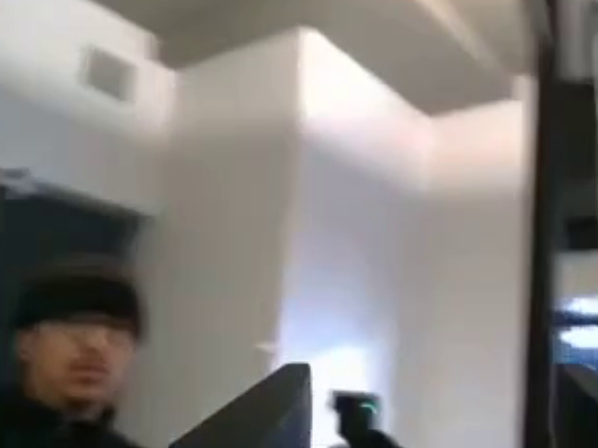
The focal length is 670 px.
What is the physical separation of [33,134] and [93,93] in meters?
0.278

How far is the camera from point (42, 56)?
2.268m

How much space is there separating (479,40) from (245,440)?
256.8cm

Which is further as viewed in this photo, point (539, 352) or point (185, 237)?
point (185, 237)

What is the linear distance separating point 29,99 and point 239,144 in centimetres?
65.4

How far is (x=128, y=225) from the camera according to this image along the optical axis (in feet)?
7.810

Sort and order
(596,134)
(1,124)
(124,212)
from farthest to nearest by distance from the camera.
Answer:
(596,134), (124,212), (1,124)

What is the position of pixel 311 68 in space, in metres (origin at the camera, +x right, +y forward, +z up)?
(0.049, 2.276, 0.513)

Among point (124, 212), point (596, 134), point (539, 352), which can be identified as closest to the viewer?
point (539, 352)

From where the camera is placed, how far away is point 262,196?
219.6 cm

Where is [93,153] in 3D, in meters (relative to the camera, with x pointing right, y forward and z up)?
(-0.674, 2.332, 0.230)

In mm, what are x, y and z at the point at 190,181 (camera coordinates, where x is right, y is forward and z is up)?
(-370, 2394, 141)

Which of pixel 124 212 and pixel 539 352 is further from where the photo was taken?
pixel 124 212

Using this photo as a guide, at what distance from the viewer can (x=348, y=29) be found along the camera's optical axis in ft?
7.651

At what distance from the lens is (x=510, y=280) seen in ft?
7.776

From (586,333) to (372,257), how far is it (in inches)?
35.53

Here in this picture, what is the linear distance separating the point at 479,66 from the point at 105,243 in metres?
1.462

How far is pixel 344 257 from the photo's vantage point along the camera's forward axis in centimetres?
225.6

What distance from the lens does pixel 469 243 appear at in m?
2.497

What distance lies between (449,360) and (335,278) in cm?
56.9

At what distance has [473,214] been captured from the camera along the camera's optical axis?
99.48 inches

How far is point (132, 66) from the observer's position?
251.1cm

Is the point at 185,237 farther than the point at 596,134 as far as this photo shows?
No
